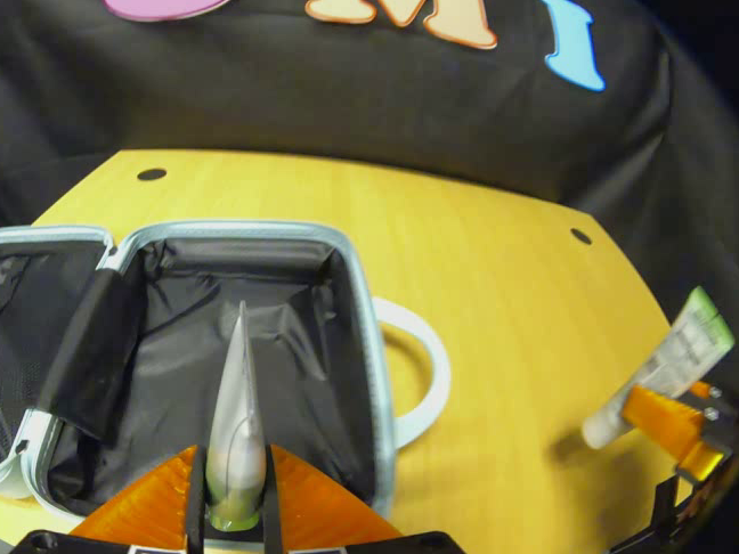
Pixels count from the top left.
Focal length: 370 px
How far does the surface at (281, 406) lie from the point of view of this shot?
263 millimetres
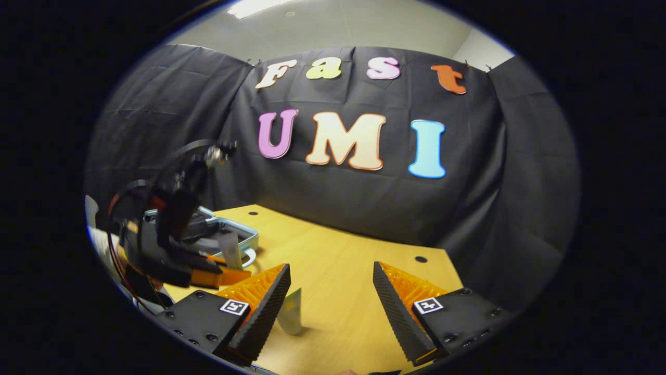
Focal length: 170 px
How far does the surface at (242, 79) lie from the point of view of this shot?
926 millimetres
